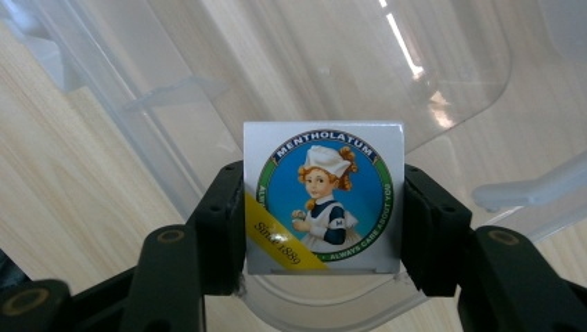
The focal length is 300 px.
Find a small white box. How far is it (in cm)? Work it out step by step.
Position in the image: (324, 166)
Edge pixels: (247, 197), (400, 197)
Apparent size = 400 - 247 = 153 px
Physical size ≈ 4.4 cm
Depth = focal length × physical size / apparent size = 300 × 4.4 / 153 = 8.6 cm
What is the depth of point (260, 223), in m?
0.086
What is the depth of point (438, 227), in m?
0.071
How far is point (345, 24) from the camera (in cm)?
17.6
